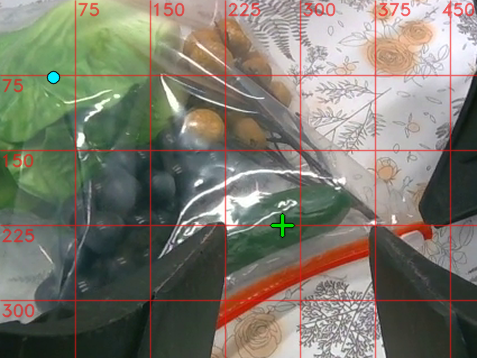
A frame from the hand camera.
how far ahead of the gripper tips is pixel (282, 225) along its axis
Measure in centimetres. 4.5 centimetres
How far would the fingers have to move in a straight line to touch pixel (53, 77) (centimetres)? 15.1 centimetres
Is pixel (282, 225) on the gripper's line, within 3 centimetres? no
